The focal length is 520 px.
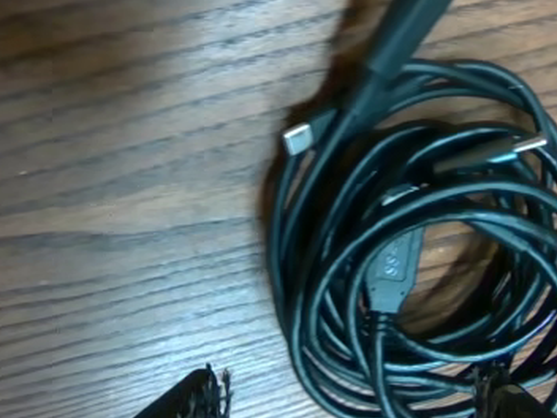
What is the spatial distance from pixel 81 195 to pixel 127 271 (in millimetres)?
25

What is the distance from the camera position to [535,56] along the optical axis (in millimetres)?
153

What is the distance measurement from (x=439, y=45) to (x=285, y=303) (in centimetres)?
8.7

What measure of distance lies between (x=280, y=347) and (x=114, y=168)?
8.0cm

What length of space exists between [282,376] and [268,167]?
0.077 metres

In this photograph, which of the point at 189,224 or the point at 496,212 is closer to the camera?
the point at 496,212

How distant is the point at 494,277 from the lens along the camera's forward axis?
0.581 ft

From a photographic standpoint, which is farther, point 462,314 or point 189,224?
point 462,314

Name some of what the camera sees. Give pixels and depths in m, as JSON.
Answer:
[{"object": "stiff plug", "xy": [402, 26], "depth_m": 0.115}]

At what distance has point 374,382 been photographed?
5.82 inches

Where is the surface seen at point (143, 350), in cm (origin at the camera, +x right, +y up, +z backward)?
(-4.0, -4.3, -16.3)

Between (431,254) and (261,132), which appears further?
(431,254)

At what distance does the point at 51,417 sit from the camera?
0.165 m

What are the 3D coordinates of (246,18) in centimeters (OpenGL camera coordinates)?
(-0.8, 4.8, -13.1)

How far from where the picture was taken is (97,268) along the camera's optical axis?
0.490 feet

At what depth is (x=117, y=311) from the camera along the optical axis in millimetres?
156

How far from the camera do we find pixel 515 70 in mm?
153

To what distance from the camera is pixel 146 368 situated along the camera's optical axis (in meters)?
0.166
